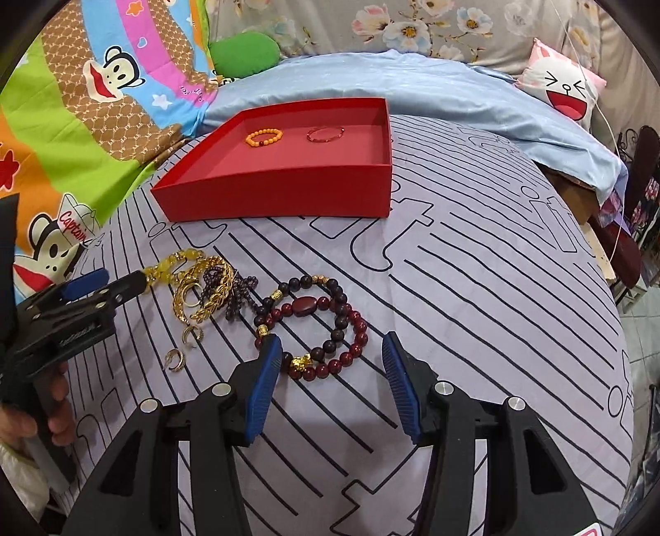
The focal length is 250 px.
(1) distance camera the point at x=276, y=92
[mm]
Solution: about 453 mm
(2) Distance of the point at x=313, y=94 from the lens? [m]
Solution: about 0.436 m
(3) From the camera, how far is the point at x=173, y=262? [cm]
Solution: about 20.4 cm
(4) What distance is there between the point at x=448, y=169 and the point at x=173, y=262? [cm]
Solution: about 30.3 cm
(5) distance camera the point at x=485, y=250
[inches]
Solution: about 6.9 in
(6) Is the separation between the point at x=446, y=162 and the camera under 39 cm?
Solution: yes
